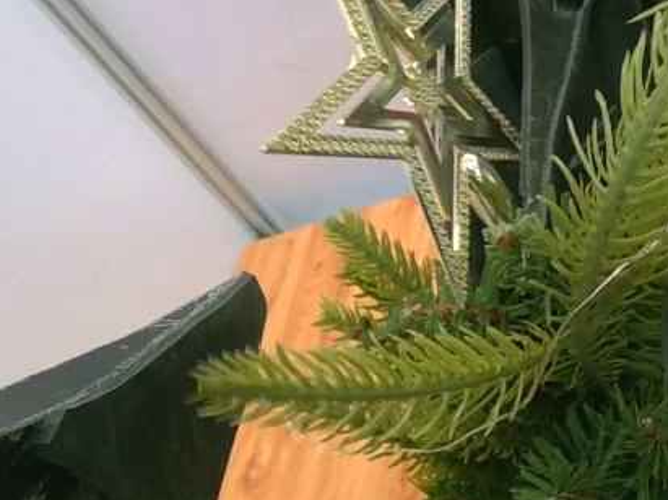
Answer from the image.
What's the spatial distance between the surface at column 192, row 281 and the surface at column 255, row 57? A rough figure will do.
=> Best guess: 30 cm.
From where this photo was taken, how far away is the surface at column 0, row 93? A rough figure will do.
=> It's roughly 79 cm from the lens.
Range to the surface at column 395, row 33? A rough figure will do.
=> Its depth is about 15 cm.
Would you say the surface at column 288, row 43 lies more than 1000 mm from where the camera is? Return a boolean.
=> false
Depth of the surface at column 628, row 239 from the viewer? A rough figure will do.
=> The depth is 13 cm.
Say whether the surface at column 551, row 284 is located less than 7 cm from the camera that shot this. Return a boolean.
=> false
